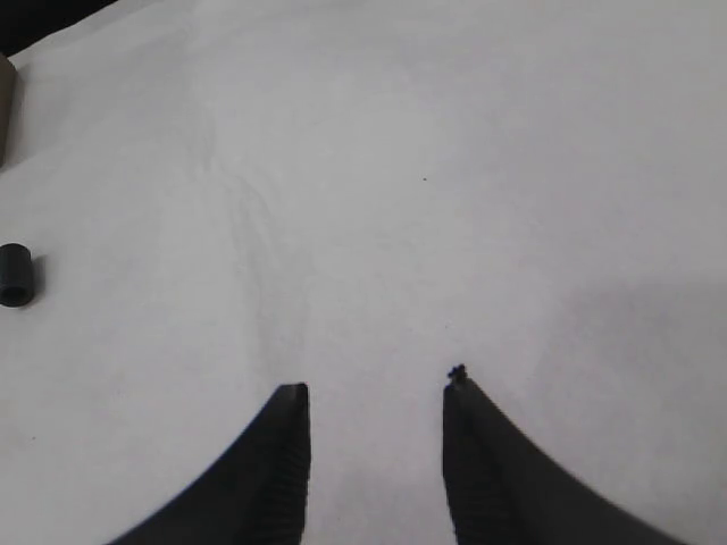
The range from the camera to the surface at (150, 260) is 30.1 cm.
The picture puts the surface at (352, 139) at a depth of 31.3 cm.
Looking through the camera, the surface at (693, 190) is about 23.1 cm away.
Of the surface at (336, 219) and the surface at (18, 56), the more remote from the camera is the surface at (18, 56).
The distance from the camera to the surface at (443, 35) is 34.7 cm.
